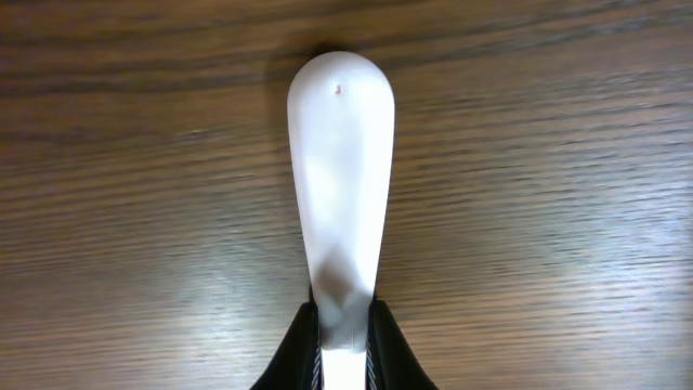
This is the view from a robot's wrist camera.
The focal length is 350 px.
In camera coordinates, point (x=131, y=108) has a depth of 7.9 cm.
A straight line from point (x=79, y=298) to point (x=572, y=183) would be 13.5 cm long.
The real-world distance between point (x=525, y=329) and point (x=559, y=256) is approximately 2.4 cm.
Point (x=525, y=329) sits 9.6 cm from the camera.
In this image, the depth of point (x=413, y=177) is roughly 8.1 cm.
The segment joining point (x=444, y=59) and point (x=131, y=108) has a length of 7.0 cm.
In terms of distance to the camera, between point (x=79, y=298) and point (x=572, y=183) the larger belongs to point (x=79, y=298).
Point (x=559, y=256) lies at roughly 8.7 cm from the camera.
